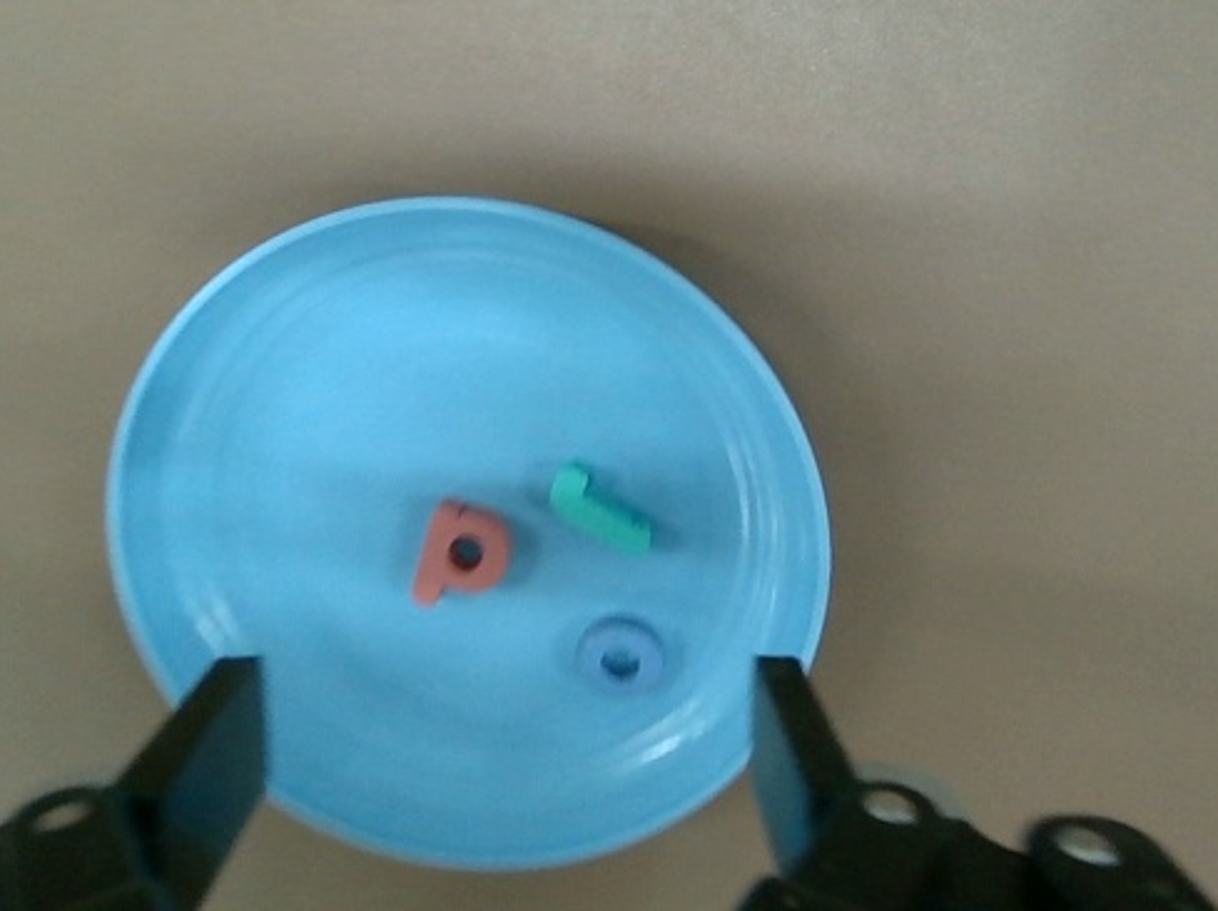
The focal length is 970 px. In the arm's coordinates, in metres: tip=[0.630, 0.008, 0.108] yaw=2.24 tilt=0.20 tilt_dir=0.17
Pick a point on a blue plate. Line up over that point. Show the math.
Blue plate: pixel (404, 357)
Spot straight below the gripper: (571, 443)
Offset right in the picture ~ -0.046 m
Offset up in the picture ~ 0.025 m
Picture right, in the arm's axes = (cos(yaw), sin(yaw)) = (cos(2.24), sin(2.24)) = (-0.620, 0.784)
Picture up, in the arm's axes = (-sin(yaw), cos(yaw)) = (-0.784, -0.620)
Move = offset right * picture right + offset up * picture up = -0.046 * (-0.620, 0.784) + 0.025 * (-0.784, -0.620) = (0.009, -0.052) m
Goal = tip + move = (0.630, 0.008) + (0.009, -0.052) = (0.639, -0.044) m
Length of the move = sqrt(0.009**2 + (-0.052)**2) = 0.053 m
Lined up to begin with (within 0.02 m)? 0.053 >= 0.02, so no
